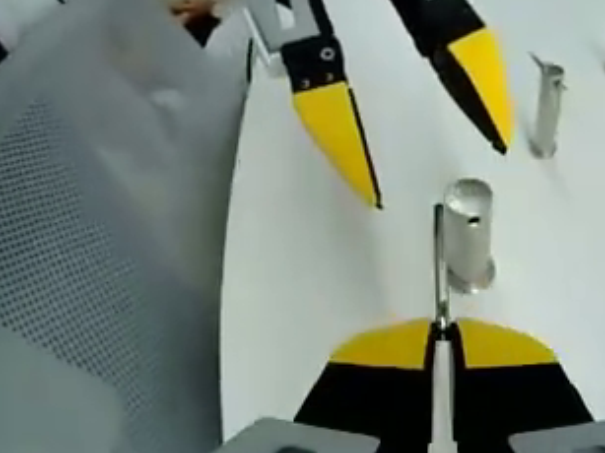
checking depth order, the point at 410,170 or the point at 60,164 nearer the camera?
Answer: The point at 60,164, I think.
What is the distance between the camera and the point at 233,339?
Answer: It's 8.8 inches away.
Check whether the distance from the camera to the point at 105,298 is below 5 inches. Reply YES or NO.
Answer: NO
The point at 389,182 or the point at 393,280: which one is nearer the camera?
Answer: Closer: the point at 393,280
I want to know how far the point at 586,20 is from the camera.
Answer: Depth: 11.8 inches.
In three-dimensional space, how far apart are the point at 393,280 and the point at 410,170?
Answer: It comes to 3.1 inches.
